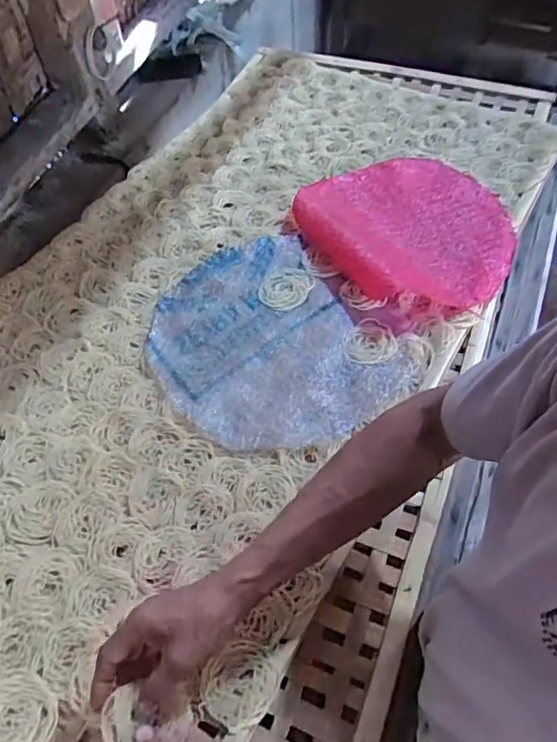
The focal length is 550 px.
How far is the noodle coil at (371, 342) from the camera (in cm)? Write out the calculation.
Endpoints: (344, 345), (398, 345)
Real span ≈ 7.2 cm
Span in pixels = 398 − 344 = 54 px
Depth = focal length × real span / span in pixels = 550 × 7.2 / 54 = 73.3 cm
